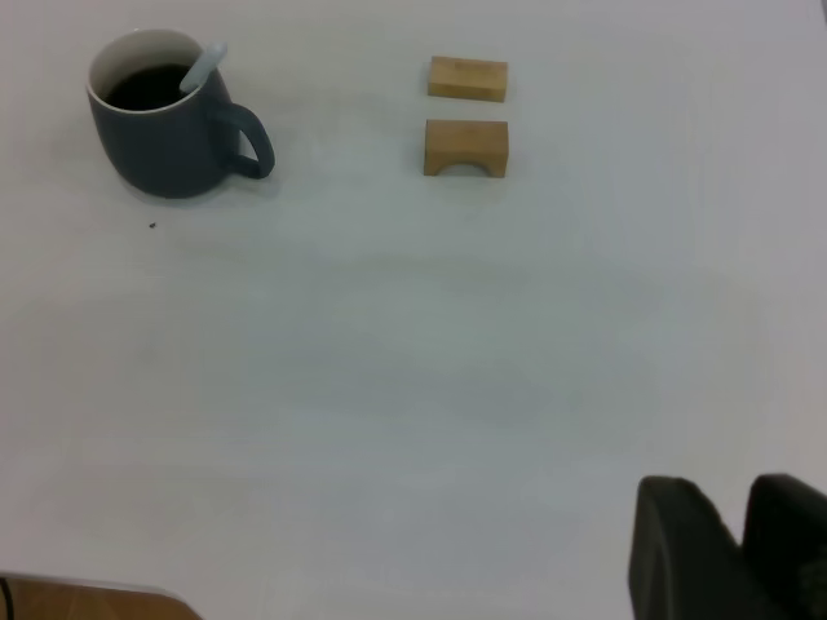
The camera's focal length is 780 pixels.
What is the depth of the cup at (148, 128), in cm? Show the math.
Real size ~ 9.1 cm
Edges: (106, 150), (227, 90)
Size in pixels = sqrt((227 - 106)**2 + (150 - 90)**2) = 135 px
Depth = focal length * real size / size in pixels = 780 * 9.1 / 135 = 52.6 cm
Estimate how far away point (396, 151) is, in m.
0.60
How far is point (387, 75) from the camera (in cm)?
63.7
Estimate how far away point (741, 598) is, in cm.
8.7
